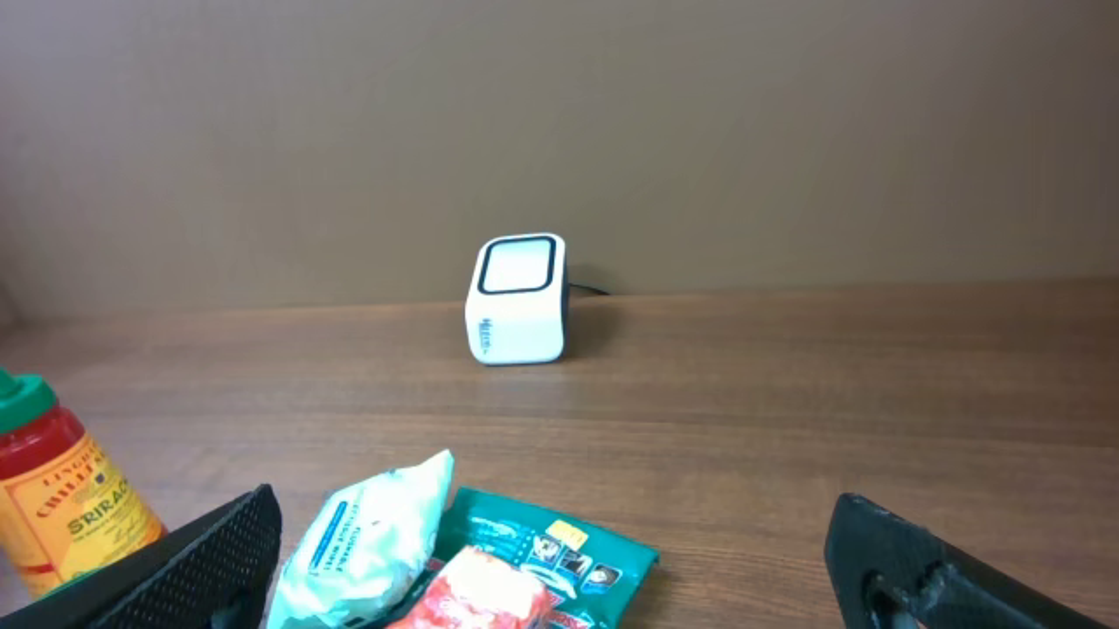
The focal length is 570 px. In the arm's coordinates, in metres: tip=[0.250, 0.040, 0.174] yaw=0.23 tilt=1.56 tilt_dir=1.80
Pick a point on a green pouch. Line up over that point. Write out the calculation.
Green pouch: pixel (591, 565)
Spot straight below the gripper: below the picture
Gap right in the picture ≈ -0.003 m
Gap up in the picture ≈ 0.136 m
Picture right, in the arm's axes = (cos(yaw), sin(yaw)) = (cos(0.23), sin(0.23)) = (0.974, 0.228)
Picture up, in the arm's axes = (-sin(yaw), cos(yaw)) = (-0.228, 0.974)
Move = gap right * picture right + gap up * picture up = -0.003 * (0.974, 0.228) + 0.136 * (-0.228, 0.974) = (-0.034, 0.132) m
New position = tip + move = (0.250, 0.040) + (-0.034, 0.132) = (0.216, 0.172) m
Distance to move = sqrt((-0.034)^2 + 0.132^2) = 0.136 m
Lined up to begin with (within 0.02 m)? 0.136 >= 0.02, so no
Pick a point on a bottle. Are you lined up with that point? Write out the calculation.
Bottle: pixel (79, 521)
Spot straight below the gripper: below the picture
Gap right in the picture ≈ -0.243 m
Gap up in the picture ≈ 0.129 m
Picture right, in the arm's axes = (cos(yaw), sin(yaw)) = (cos(0.23), sin(0.23)) = (0.974, 0.228)
Picture up, in the arm's axes = (-sin(yaw), cos(yaw)) = (-0.228, 0.974)
Move = gap right * picture right + gap up * picture up = -0.243 * (0.974, 0.228) + 0.129 * (-0.228, 0.974) = (-0.266, 0.070) m
New position = tip + move = (0.250, 0.040) + (-0.266, 0.070) = (-0.016, 0.110) m
Distance to move = sqrt((-0.266)^2 + 0.070^2) = 0.275 m
Lined up (within 0.02 m)? 0.275 >= 0.02, so no
